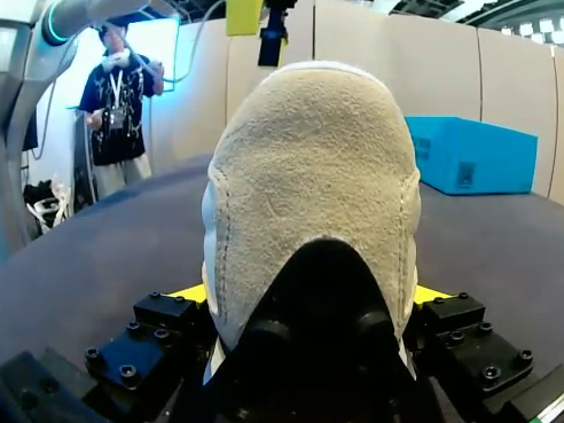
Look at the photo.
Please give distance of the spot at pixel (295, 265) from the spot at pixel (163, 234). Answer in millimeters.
That's roughly 229 mm.
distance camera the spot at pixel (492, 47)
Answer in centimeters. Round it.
That's 105 cm.
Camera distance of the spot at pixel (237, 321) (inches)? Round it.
I'd estimate 3 in.
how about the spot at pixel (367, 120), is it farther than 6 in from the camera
no
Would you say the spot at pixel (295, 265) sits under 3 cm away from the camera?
no
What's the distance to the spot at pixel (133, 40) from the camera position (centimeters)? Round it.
Depth: 128 cm.
